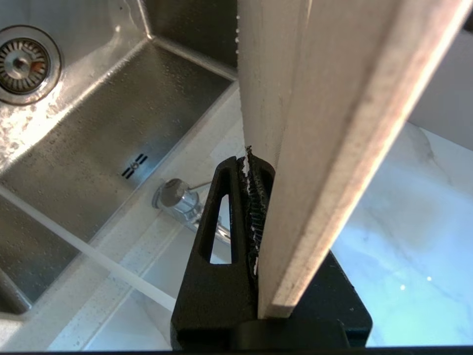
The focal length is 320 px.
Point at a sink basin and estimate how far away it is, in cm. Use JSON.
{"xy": [72, 148], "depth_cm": 52.9}
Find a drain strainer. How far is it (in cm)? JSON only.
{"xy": [19, 62], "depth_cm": 45.8}
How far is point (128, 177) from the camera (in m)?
0.505
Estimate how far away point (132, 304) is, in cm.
50.7
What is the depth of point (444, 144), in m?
0.625
